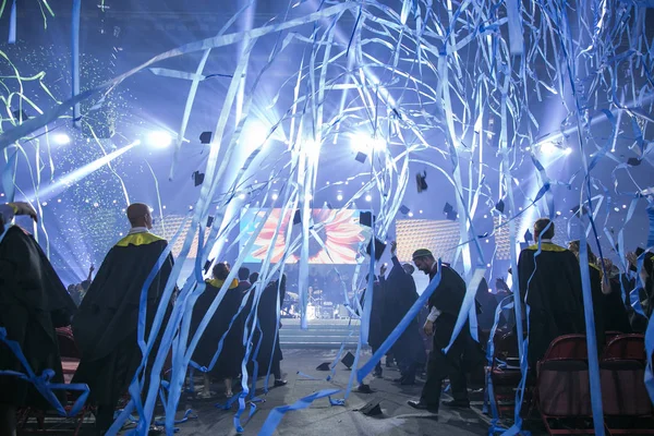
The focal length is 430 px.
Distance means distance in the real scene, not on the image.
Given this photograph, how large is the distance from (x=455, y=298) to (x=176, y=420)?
290 cm

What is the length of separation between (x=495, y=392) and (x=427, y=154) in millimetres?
12908

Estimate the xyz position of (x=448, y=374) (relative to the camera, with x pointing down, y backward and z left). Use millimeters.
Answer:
(1553, -4258, -1207)

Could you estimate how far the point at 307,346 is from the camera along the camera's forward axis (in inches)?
454

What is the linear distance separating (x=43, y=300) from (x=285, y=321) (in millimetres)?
12421

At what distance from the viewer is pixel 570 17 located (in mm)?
7895

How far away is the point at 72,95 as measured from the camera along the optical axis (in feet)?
4.66

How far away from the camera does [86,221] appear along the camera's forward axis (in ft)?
50.0

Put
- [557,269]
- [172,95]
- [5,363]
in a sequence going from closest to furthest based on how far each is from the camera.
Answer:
1. [5,363]
2. [557,269]
3. [172,95]

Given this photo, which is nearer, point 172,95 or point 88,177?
point 172,95

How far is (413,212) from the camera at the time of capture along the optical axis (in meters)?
16.9

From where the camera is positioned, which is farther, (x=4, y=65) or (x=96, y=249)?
(x=96, y=249)

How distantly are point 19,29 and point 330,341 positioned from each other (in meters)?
9.72

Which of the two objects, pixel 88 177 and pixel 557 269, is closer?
pixel 557 269

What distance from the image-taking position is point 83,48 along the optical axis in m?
7.98

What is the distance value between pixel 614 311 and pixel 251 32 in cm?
436

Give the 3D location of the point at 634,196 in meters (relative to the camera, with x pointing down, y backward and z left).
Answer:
(-0.08, -1.58, -1.13)

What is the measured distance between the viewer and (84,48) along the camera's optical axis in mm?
8086

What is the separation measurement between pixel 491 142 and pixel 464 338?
26.7 feet

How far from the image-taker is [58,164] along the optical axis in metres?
14.4

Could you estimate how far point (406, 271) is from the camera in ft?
22.1

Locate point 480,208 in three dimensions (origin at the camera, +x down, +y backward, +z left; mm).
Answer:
(-386, -17859, -6379)

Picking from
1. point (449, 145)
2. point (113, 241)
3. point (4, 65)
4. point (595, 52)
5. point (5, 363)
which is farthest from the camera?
point (113, 241)
